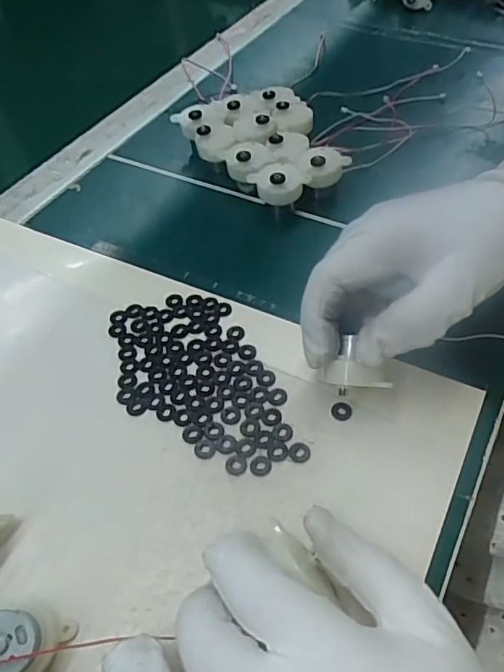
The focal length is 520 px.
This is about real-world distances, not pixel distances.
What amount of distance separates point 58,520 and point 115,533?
0.03 m

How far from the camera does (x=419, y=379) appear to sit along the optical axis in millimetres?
285

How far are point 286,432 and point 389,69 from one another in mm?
396

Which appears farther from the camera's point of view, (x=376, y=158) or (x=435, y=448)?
(x=376, y=158)

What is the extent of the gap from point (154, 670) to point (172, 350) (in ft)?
0.56

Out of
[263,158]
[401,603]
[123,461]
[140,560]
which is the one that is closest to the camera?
[401,603]

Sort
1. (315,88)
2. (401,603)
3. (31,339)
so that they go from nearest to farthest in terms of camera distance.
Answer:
1. (401,603)
2. (31,339)
3. (315,88)

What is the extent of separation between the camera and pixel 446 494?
24.3 cm

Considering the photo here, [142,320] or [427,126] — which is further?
[427,126]

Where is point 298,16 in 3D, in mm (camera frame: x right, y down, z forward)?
(53, -351, 591)

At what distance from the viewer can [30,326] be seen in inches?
13.26

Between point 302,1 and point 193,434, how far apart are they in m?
0.58

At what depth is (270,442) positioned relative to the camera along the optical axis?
0.27 metres

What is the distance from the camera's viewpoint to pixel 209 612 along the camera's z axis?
19.0 centimetres

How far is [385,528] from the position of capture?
23.5 centimetres

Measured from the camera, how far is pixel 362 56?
524 millimetres

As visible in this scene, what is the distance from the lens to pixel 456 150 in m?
0.42

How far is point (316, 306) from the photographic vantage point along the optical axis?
0.25m

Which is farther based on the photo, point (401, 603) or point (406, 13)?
point (406, 13)

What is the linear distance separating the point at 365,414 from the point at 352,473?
35mm

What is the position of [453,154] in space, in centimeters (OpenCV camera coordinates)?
(16.2, -14.6, 41.7)

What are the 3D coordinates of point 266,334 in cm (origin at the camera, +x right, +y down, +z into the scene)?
(0.9, -0.1, 31.5)

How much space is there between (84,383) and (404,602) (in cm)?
20.2
